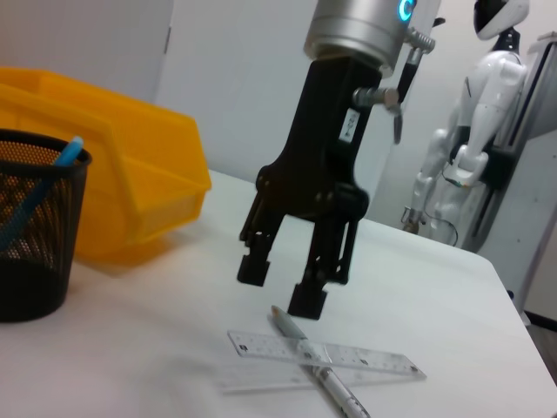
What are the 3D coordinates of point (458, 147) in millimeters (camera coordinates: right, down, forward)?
(680, -233, 1955)

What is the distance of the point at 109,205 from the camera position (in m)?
0.42

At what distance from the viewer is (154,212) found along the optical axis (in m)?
0.44

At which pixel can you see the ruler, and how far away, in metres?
[262, 346], 0.350 metres

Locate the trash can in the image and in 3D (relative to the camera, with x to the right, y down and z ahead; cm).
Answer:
(131, 200), at (-10.9, -0.8, 41.2)

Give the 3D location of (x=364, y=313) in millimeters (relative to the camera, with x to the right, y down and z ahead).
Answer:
(84, 94, 486)

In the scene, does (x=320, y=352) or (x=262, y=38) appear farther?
(x=262, y=38)

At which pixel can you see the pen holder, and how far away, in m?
(35, 236), 0.328 m

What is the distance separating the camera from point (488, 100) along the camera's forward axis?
176.7 cm

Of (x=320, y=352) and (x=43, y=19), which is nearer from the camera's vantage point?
(x=320, y=352)

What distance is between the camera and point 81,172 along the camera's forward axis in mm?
333

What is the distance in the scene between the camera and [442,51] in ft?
7.74

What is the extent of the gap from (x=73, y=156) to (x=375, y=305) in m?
0.31

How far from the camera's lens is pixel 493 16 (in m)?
1.86

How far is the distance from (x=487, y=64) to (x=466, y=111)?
0.19m

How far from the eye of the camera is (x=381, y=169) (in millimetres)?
865

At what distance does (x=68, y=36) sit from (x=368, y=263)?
450 millimetres

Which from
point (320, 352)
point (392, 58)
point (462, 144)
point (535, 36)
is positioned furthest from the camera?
point (535, 36)

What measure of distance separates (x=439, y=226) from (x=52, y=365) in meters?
1.65

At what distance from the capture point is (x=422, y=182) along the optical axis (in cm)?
229.0
